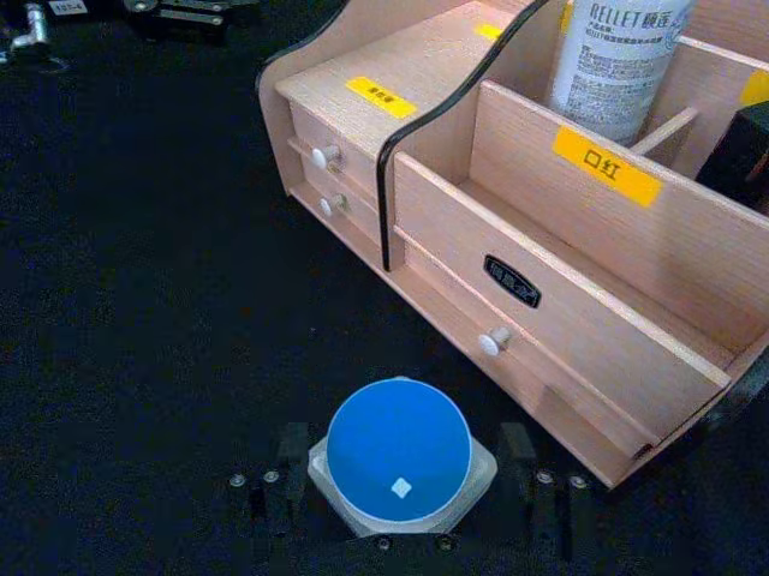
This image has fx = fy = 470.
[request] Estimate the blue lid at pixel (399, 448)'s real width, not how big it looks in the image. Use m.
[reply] 0.052 m
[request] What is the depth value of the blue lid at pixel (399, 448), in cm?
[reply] 17.2 cm
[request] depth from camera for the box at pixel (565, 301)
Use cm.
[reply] 18.1 cm
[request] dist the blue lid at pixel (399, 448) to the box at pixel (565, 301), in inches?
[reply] 3.3 in
